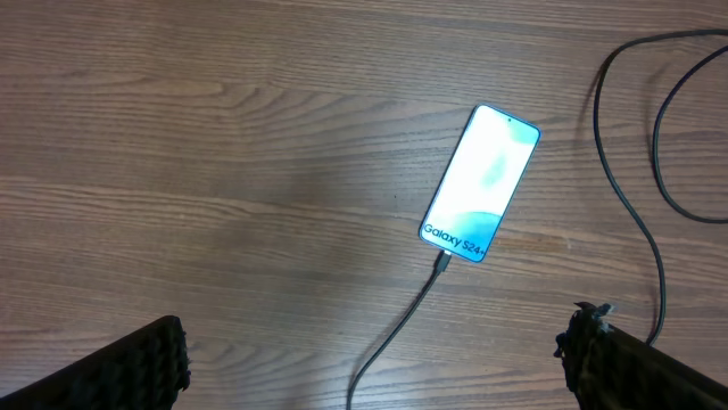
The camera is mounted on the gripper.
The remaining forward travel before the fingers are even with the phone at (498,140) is 30.9 cm.
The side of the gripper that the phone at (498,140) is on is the right.
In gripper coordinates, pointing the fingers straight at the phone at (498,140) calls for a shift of 14.1 cm to the right and 3.7 cm down.
